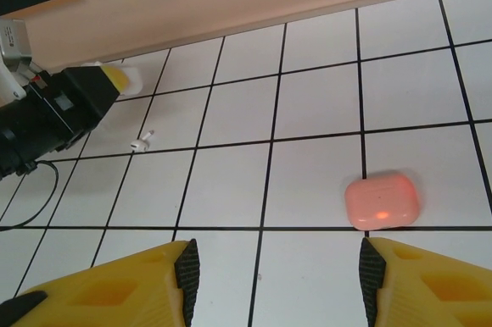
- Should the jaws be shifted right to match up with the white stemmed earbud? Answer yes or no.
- No.
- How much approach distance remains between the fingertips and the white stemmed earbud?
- ~12.4 inches.
